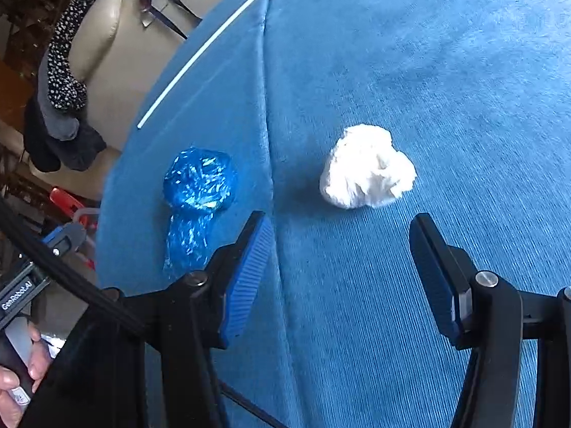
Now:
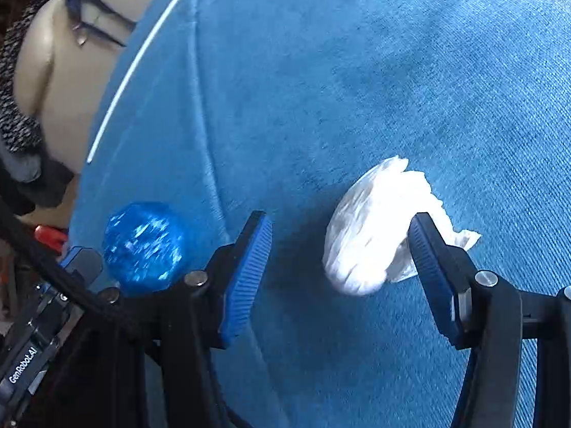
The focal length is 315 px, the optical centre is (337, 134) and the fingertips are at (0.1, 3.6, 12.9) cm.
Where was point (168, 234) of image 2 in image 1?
[226, 171]
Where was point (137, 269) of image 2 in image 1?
[194, 193]
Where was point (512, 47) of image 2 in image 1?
[491, 70]
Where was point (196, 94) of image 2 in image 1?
[260, 81]
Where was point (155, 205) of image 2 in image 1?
[216, 152]
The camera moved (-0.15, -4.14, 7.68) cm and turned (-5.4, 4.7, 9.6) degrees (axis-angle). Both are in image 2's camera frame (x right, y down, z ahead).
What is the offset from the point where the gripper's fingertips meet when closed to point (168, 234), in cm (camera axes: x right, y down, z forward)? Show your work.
In image 1: (226, 171)
Lens distortion: too large to triangulate
Depth by eye ~ 18.5 cm
Right of the camera ~ -11.6 cm
Down from the camera ~ 6.9 cm
Offset = (right, down, depth) - fingertips = (-11.6, 6.9, 18.5) - (0.1, 3.6, 12.9) = (-11.7, 3.3, 5.6) cm
Is that point where the fingertips would close? no
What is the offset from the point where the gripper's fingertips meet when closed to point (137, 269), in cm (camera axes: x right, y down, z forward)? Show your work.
In image 1: (194, 193)
Lens distortion: too large to triangulate
Depth by eye ~ 16.4 cm
Right of the camera ~ -13.3 cm
Down from the camera ~ 9.0 cm
Offset = (right, down, depth) - fingertips = (-13.3, 9.0, 16.4) - (0.1, 3.6, 12.9) = (-13.4, 5.4, 3.5) cm
Is that point where the fingertips would close? no
